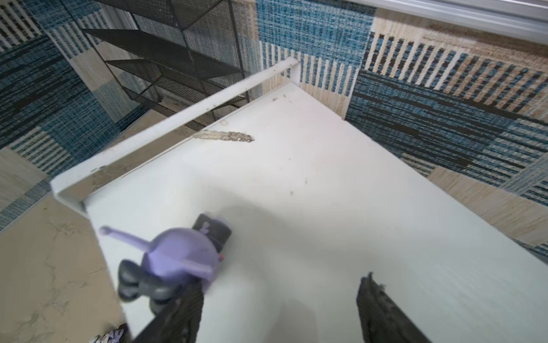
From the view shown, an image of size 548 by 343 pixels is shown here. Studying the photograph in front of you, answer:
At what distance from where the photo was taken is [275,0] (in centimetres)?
38.3

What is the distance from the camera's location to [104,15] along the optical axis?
22.86 inches

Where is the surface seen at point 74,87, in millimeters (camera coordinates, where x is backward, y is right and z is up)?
(-582, -517, 203)

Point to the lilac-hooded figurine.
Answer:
[178,257]

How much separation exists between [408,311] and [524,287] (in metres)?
0.070

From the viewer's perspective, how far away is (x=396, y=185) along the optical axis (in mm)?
157

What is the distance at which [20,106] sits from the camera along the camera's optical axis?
1.673 feet

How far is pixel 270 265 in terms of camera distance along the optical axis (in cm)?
13.0

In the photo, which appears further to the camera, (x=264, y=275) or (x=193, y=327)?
(x=264, y=275)

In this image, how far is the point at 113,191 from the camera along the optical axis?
6.28 inches

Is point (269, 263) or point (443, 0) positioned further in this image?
point (443, 0)

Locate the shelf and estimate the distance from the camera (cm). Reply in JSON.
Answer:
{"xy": [343, 196], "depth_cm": 15.3}

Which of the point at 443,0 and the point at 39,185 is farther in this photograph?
the point at 39,185

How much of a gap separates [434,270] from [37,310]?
0.636m

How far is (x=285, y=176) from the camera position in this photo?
16.4 centimetres

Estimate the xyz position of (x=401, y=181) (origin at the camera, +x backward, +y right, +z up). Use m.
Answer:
(-0.158, 0.094, -0.007)

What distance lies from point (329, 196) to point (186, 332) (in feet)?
0.354

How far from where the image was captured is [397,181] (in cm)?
15.9

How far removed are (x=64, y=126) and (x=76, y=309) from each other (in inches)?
17.12
